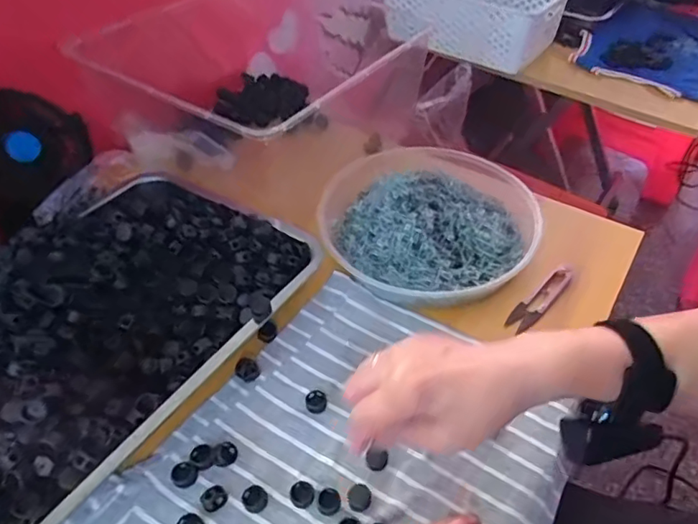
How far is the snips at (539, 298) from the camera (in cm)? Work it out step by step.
Edges: (507, 328), (567, 268)
True span ≈ 8.4 cm
Span in the image = √((567 − 507)² + (328 − 268)²) = 85 px
Focal length ≈ 560 px
Distance from the camera = focal length × true span ÷ span in the image = 560 × 8.4 ÷ 85 = 55.3 cm
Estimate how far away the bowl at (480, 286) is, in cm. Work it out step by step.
Edges: (317, 225), (543, 225)
True span ≈ 23.4 cm
Span in the image = 543 − 317 = 226 px
Distance from the camera = focal length × true span ÷ span in the image = 560 × 23.4 ÷ 226 = 58.0 cm
